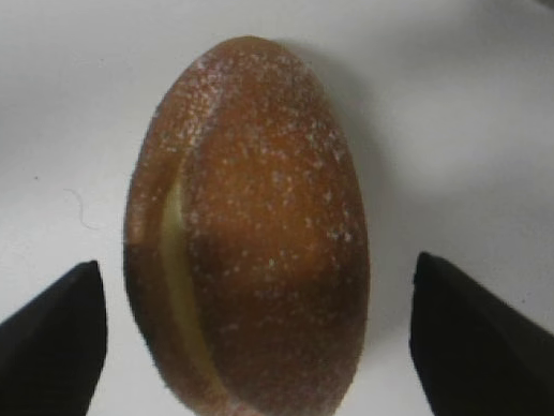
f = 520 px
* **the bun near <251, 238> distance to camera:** 11.6 cm
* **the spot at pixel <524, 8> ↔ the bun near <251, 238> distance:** 13.1 cm
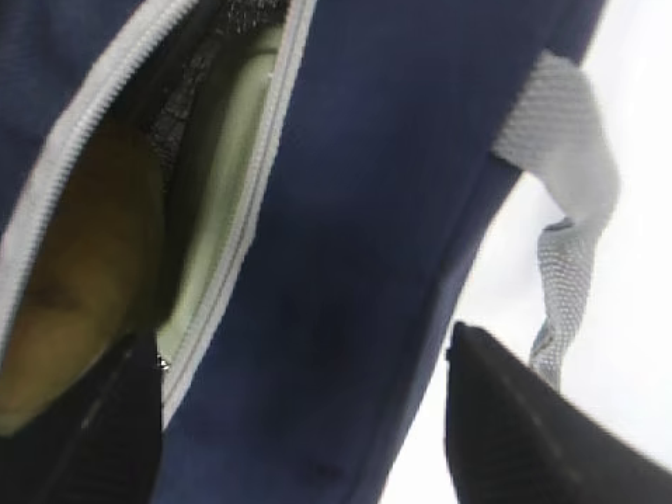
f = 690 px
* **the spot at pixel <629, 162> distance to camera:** 33.2 cm
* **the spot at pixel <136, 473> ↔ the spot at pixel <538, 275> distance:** 26.3 cm
